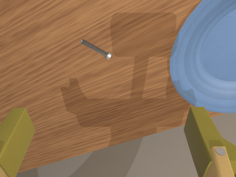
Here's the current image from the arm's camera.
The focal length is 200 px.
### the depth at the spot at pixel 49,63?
22.7 centimetres

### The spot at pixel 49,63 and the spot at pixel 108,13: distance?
8.8 centimetres

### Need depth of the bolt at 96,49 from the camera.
20.9 centimetres

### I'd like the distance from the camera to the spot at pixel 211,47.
20.7 centimetres

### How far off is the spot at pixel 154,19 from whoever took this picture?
19.3 centimetres

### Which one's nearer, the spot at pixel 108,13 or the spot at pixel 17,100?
the spot at pixel 108,13

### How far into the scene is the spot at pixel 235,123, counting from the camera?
40.1 centimetres

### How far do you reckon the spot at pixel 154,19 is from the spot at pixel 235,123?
31.9 centimetres

